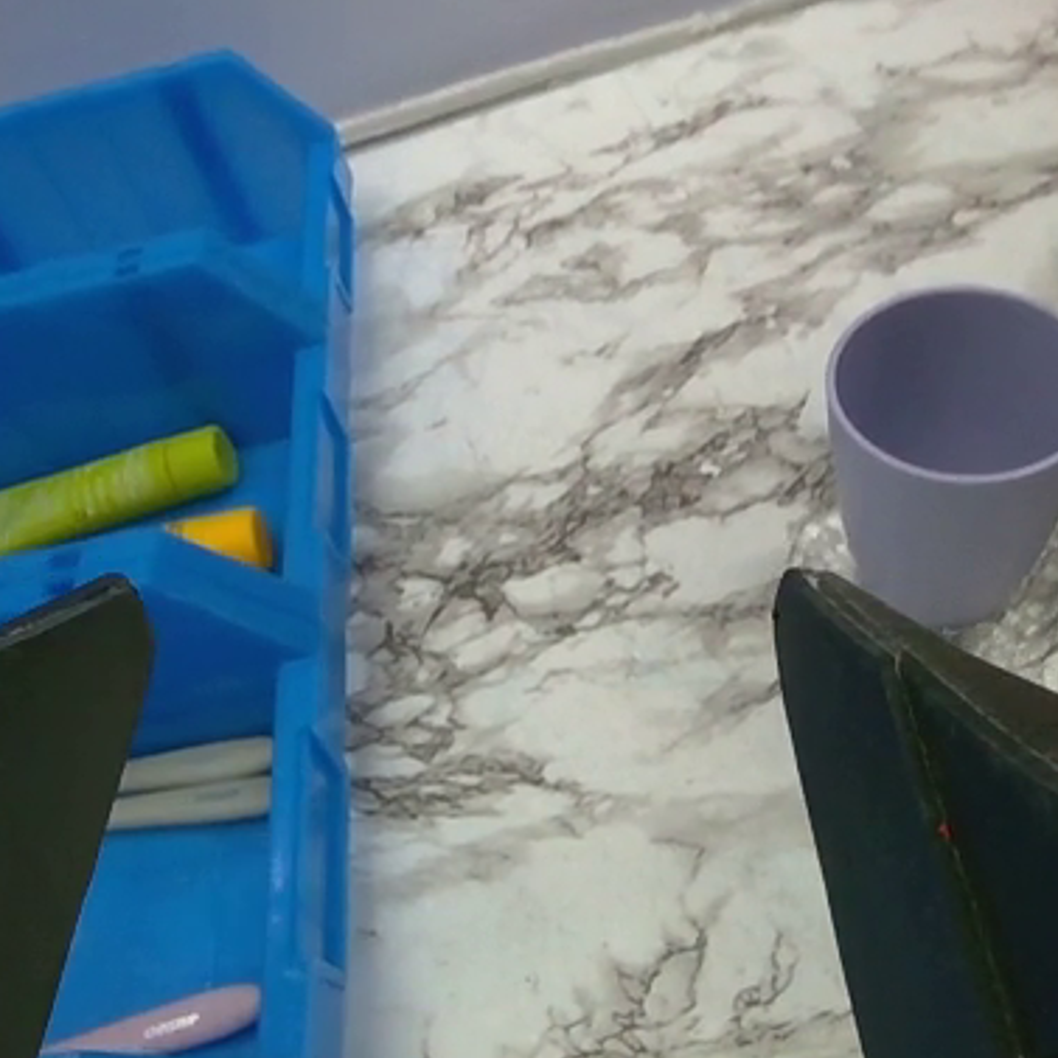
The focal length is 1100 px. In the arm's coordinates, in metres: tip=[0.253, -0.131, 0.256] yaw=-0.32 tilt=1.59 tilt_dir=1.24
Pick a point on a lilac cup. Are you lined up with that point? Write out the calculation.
Lilac cup: at (966, 394)
Going straight down, the gripper lands at: (657, 1035)
Gap right in the image ~ 0.129 m
Gap up in the image ~ 0.170 m
Image right, in the arm's axes = (cos(yaw), sin(yaw)) = (cos(-0.32), sin(-0.32)) = (0.949, -0.315)
Image up, in the arm's axes = (-sin(yaw), cos(yaw)) = (0.315, 0.949)
Move = gap right * image right + gap up * image up = 0.129 * (0.949, -0.315) + 0.170 * (0.315, 0.949) = (0.176, 0.121) m
Goal = tip + move = (0.253, -0.131) + (0.176, 0.121) = (0.429, -0.010) m
Length of the move = sqrt(0.176**2 + 0.121**2) = 0.214 m
Lined up (within 0.02 m)? 0.214 >= 0.02, so no
